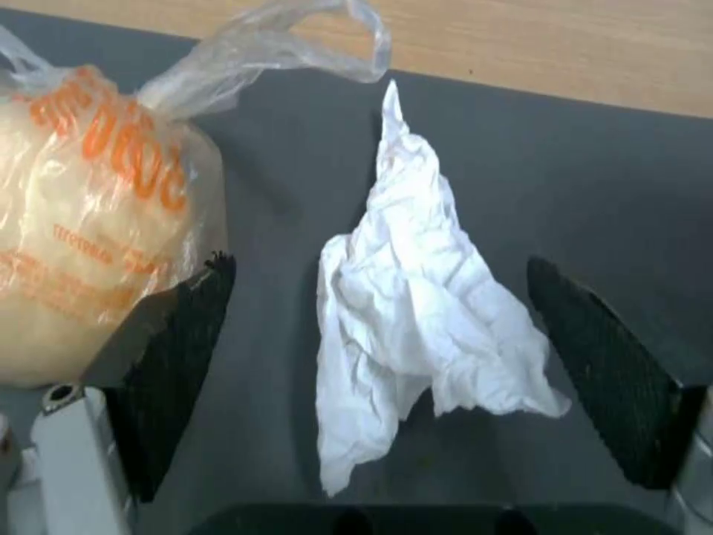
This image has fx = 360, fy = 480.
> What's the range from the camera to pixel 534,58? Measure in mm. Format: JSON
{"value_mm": 257}
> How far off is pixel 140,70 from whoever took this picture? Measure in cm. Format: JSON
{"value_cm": 20.0}
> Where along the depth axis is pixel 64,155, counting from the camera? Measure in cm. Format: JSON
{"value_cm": 9.6}
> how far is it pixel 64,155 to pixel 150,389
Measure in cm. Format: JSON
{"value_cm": 5.6}
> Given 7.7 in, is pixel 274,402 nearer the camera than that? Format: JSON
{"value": true}
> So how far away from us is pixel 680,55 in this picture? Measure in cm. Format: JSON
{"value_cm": 28.7}
